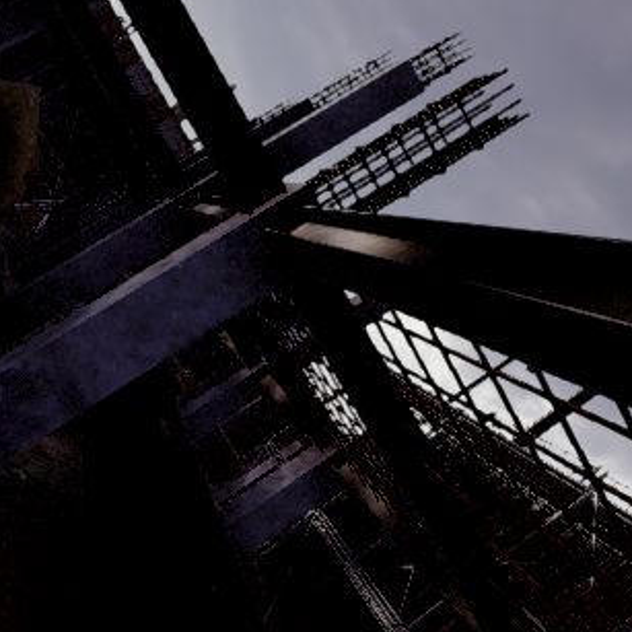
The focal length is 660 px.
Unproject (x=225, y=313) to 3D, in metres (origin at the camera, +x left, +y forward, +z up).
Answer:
(0.76, 5.32, 0.04)

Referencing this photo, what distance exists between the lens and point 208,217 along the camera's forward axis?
24.7 ft

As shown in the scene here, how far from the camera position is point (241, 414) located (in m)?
27.0

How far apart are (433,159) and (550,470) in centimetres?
911

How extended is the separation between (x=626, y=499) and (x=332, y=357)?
292 centimetres

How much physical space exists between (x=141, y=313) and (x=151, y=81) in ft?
125

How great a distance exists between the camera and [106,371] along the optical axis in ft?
16.7

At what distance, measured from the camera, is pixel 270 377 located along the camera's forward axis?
53.0 feet

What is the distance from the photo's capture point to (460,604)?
837 cm

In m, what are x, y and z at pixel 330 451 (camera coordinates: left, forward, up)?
(-0.13, 11.70, -2.20)

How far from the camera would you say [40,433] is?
500 cm

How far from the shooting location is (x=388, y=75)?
10621 mm

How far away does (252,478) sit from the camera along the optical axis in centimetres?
2233

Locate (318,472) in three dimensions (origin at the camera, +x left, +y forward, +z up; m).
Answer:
(0.08, 11.57, -2.51)

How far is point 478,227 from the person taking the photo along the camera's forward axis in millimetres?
3049
